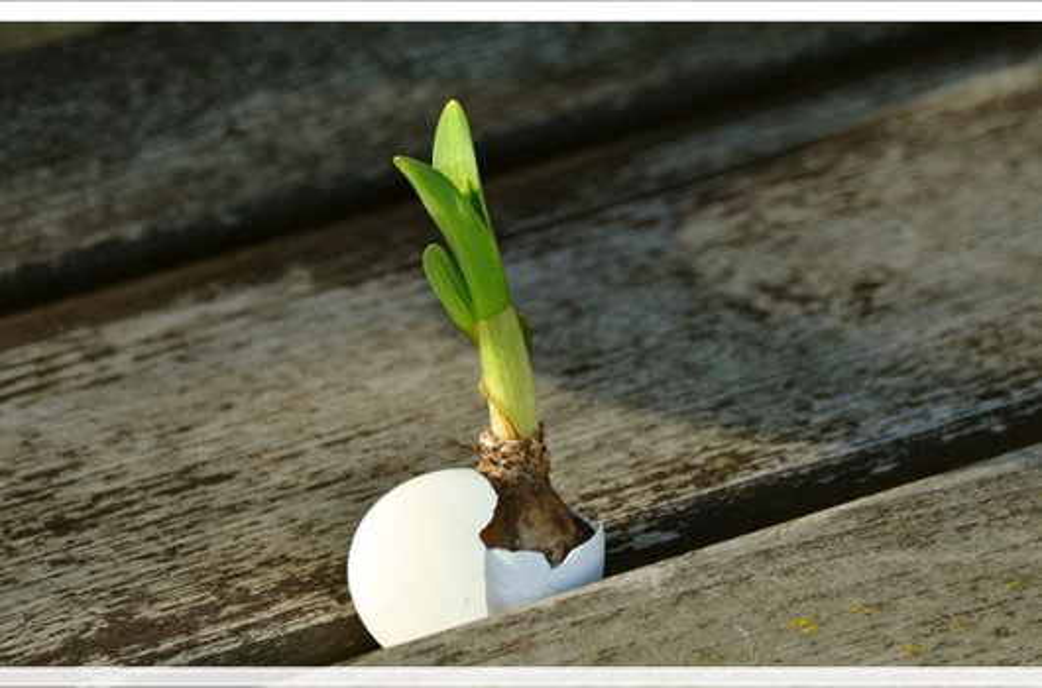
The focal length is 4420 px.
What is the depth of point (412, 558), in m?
0.95
